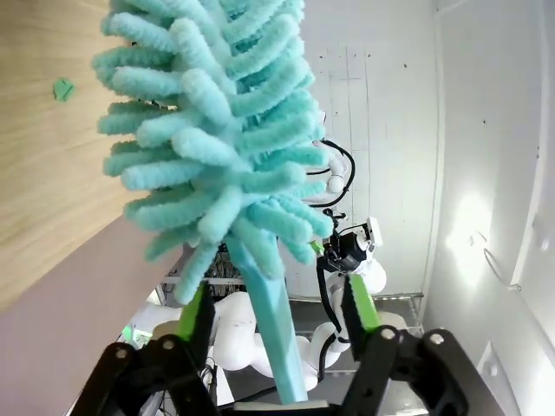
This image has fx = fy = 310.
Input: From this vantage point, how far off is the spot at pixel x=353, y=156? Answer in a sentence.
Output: I'd say 3.49 m.
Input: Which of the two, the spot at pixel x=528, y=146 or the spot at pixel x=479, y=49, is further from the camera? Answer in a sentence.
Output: I think the spot at pixel x=479, y=49.
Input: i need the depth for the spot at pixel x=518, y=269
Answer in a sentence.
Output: It's about 1.72 m away.
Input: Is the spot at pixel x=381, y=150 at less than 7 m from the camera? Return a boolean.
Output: true
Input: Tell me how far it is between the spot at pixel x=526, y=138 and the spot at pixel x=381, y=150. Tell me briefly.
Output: Straight line: 1.93 m.
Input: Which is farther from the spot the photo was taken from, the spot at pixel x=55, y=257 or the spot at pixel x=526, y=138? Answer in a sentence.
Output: The spot at pixel x=526, y=138 is farther.
